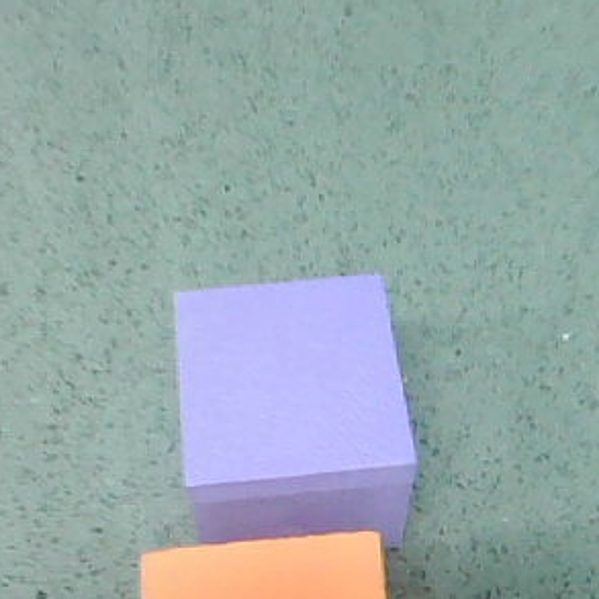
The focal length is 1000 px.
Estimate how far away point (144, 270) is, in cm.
36.3
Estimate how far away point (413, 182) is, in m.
0.384
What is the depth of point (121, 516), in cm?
31.3
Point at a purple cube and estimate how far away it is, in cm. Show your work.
Position in the image: (297, 436)
Edges: (183, 424), (406, 409)
Apparent size = √((406 - 183)² + (424 - 409)²) = 224 px
True size ≈ 5.9 cm
Distance = focal length × true size / apparent size = 1000 × 5.9 / 224 = 26.3 cm
